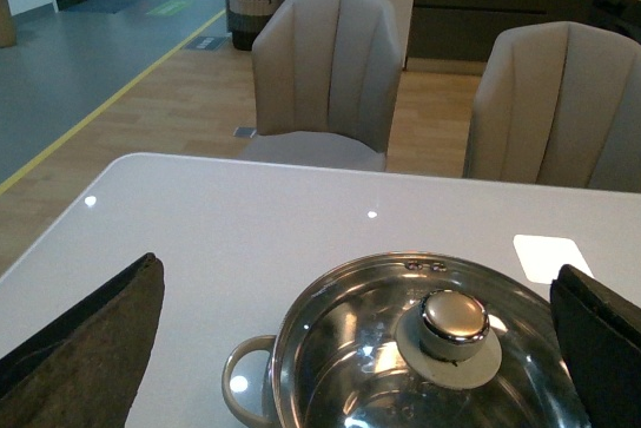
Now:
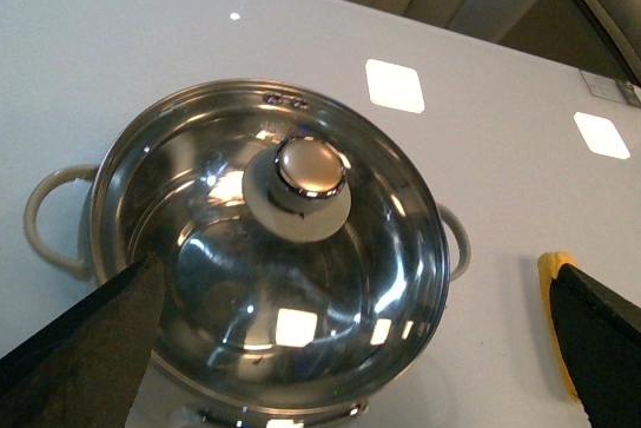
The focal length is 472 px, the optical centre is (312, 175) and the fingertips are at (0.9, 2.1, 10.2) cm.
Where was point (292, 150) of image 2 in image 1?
[435, 302]
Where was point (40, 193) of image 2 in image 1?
[234, 359]
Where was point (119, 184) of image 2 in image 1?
[291, 354]
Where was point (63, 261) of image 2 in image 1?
[252, 417]
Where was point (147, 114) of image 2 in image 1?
[310, 290]
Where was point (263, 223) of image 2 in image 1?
[419, 371]
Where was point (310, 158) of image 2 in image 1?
[452, 307]
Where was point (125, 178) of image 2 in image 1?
[296, 347]
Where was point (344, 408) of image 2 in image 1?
out of view
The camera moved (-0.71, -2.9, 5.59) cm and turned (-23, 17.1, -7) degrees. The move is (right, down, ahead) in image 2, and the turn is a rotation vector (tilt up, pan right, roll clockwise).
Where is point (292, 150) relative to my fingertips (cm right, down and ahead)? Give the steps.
Match in image 1: (435, 302)
Lens distortion: small
With the camera's turn undone = (435, 302) rotated by (23, -17.1, 7) degrees = (285, 112)
Disparity in y = 112 − 150 = -38 px
Pixels from centre = 112 − 175 = -63 px
Depth = (focal length × move down − pixels from centre × move ahead) / disparity = (472 × (-2.9) − (-63) × 5.59) / (-38) = (-1368.8 − (-352.17)) / (-38) = -1016.63 / (-38) = 26.8 cm
Right of the camera = (x − centre x) × depth / focal length = (292 − 312) × 26.8 / 472 = -1.1 cm
Down from the camera = (y − centre y) × depth / focal length = (150 − 175) × 26.8 / 472 = -1.4 cm
Offset = (right, down, depth) − fingertips = (-1.1, -1.4, 26.8) − (0.9, 2.1, 10.2) = (-2.0, -3.5, 16.6) cm
If I closed now, would that point be between the fingertips? no
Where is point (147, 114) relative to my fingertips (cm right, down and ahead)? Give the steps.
Match in image 1: (310, 290)
Lens distortion: small
With the camera's turn undone = (310, 290) rotated by (23, -17.1, 7) degrees = (161, 87)
Disparity in y = 87 − 114 = -27 px
Pixels from centre = 87 − 175 = -88 px
Depth = (focal length × move down − pixels from centre × move ahead) / disparity = (472 × (-2.9) − (-88) × 5.59) / (-27) = (-1368.8 − (-491.92)) / (-27) = -876.88 / (-27) = 32.5 cm
Right of the camera = (x − centre x) × depth / focal length = (147 − 312) × 32.5 / 472 = -11.4 cm
Down from the camera = (y − centre y) × depth / focal length = (114 − 175) × 32.5 / 472 = -4.2 cm
Offset = (right, down, depth) − fingertips = (-11.4, -4.2, 32.5) − (0.9, 2.1, 10.2) = (-12.3, -6.3, 22.3) cm
If I closed now, would that point be between the fingertips? no
